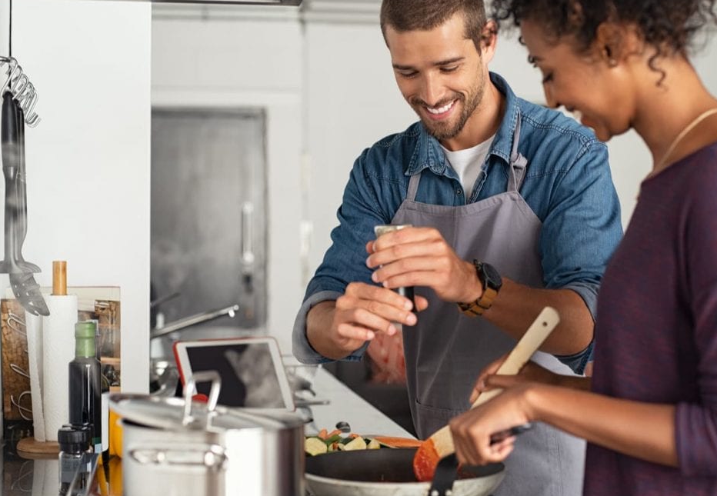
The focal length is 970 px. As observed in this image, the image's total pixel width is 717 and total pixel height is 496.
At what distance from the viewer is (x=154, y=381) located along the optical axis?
3.13 meters

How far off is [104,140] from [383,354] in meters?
1.77

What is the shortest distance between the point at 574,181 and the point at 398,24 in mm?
464

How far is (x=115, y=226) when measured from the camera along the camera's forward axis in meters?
2.31

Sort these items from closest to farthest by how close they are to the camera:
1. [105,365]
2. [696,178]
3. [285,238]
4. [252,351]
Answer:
[696,178]
[252,351]
[105,365]
[285,238]

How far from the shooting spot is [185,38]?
5888 mm

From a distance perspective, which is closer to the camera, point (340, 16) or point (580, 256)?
point (580, 256)

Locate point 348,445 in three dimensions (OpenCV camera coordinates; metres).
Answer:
(-0.02, 0.35, 1.69)

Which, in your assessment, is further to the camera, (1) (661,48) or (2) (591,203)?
(2) (591,203)

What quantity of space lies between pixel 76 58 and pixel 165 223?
3.85m

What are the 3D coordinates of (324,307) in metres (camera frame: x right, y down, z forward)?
(-0.07, 0.12, 1.95)

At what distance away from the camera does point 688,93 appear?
1.13m

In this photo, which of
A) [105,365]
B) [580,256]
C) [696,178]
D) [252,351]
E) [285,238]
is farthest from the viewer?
[285,238]

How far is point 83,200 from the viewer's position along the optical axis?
2300 millimetres

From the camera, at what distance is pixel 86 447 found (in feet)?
5.93

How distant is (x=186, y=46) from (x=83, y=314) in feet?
13.0

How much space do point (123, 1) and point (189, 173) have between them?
3.83 m

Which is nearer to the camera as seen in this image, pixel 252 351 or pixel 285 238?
pixel 252 351

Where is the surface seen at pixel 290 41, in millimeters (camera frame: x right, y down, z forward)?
(-423, -1287, 6034)

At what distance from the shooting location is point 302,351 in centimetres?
200

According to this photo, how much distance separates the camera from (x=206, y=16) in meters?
5.88

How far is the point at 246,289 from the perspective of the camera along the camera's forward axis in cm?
612

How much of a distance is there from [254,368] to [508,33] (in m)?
0.63
